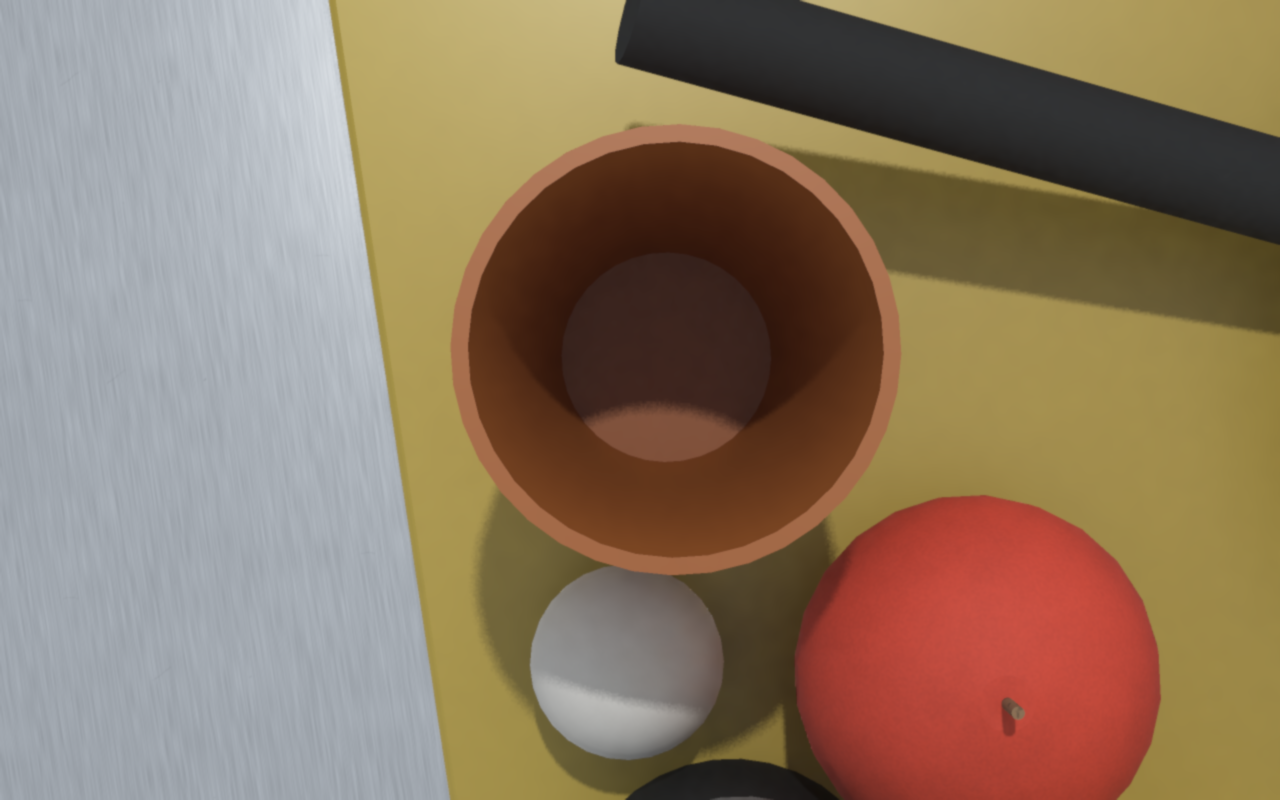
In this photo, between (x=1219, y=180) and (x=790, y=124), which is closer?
(x=1219, y=180)

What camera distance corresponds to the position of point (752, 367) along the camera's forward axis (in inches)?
16.94

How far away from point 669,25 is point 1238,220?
0.127 metres

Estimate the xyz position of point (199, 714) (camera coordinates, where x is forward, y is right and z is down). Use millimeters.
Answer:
(1066, -252, 180)

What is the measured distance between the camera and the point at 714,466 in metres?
0.409

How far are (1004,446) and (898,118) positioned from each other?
0.320ft

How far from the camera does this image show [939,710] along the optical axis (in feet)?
1.200

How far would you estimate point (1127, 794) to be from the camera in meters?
0.435

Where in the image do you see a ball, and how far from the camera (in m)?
(626, 663), 0.392 m

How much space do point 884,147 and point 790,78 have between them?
0.073 meters

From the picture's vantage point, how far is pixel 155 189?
3.488 feet

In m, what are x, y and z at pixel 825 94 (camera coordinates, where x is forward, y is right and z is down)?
(0.368, 0.037, -0.060)

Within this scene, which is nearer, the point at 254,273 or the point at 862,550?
the point at 862,550

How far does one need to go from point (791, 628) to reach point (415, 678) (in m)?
0.661

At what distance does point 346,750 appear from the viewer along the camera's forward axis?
1067mm

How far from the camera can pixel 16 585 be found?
1.066 m

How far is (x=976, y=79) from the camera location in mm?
371
